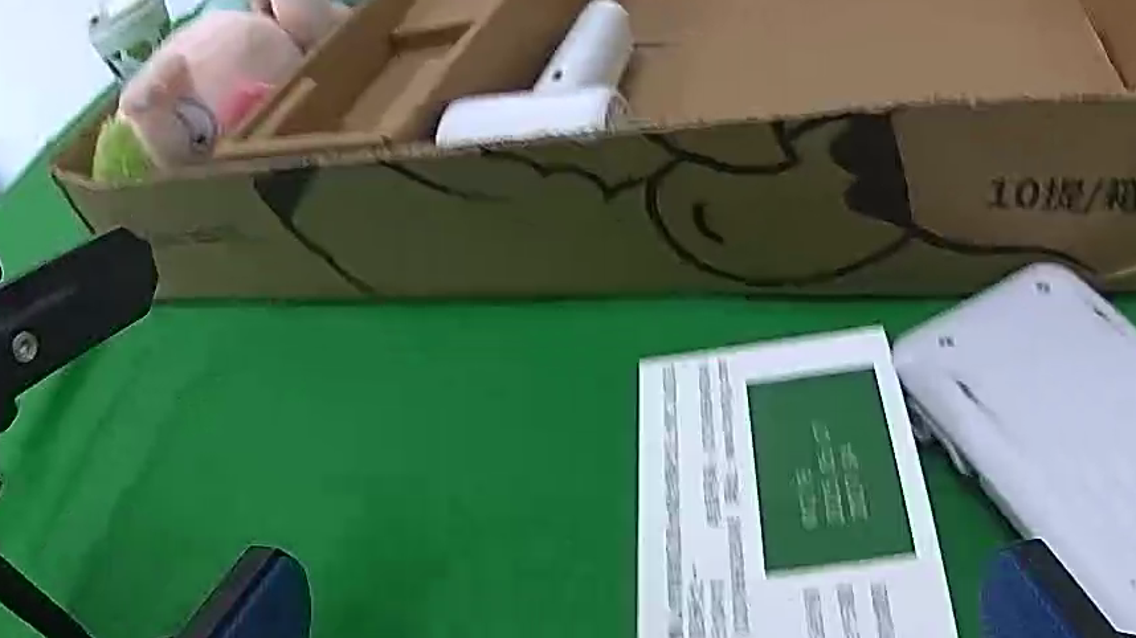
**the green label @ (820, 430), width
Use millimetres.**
approx. 29 millimetres

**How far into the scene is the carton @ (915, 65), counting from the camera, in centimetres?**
approx. 32.4 centimetres

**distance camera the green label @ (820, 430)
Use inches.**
approx. 6.8 inches

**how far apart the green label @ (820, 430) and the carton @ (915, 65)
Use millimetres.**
approx. 217 millimetres

